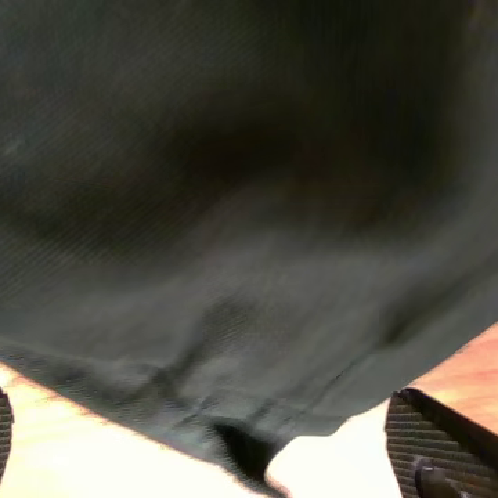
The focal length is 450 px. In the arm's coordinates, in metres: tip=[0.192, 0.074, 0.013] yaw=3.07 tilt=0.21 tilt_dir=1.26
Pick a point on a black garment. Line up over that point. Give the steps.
Black garment: pixel (216, 201)
Spot straight below the gripper: (202, 329)
Gap right in the picture ≈ 0.002 m
Gap up in the picture ≈ 0.036 m
Picture right, in the arm's axes = (cos(yaw), sin(yaw)) = (cos(3.07), sin(3.07)) = (-0.997, 0.072)
Picture up, in the arm's axes = (-sin(yaw), cos(yaw)) = (-0.072, -0.997)
Move = gap right * picture right + gap up * picture up = 0.002 * (-0.997, 0.072) + 0.036 * (-0.072, -0.997) = (-0.005, -0.036) m
Target = tip + move = (0.192, 0.074) + (-0.005, -0.036) = (0.187, 0.038) m
Distance to move = sqrt((-0.005)^2 + (-0.036)^2) = 0.036 m
Lined up before the move (within 0.02 m)? 0.036 >= 0.02, so no
